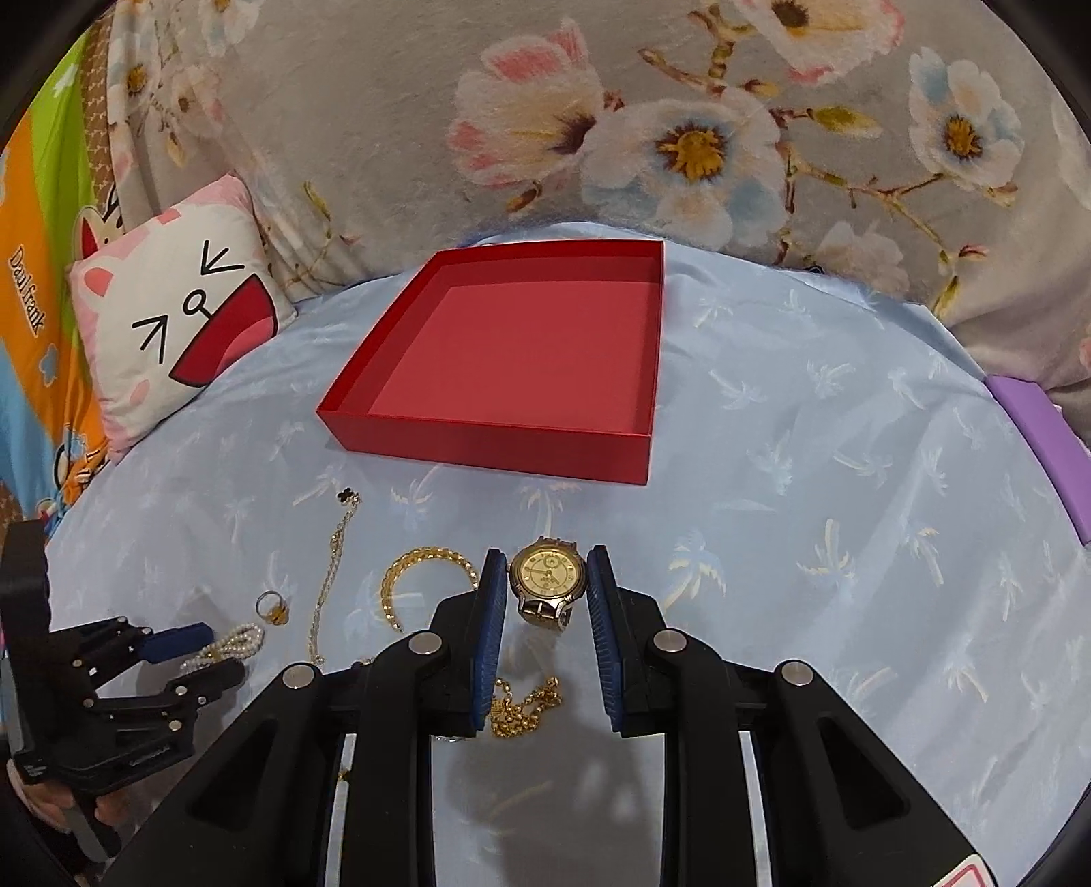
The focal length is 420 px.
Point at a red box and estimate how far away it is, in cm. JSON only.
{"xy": [513, 355], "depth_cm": 35.3}
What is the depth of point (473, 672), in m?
0.072
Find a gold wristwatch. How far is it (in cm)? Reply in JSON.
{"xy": [547, 574], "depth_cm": 11.5}
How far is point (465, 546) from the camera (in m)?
0.240
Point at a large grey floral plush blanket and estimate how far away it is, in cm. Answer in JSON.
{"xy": [418, 109], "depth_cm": 32.6}
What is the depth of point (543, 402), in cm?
31.2
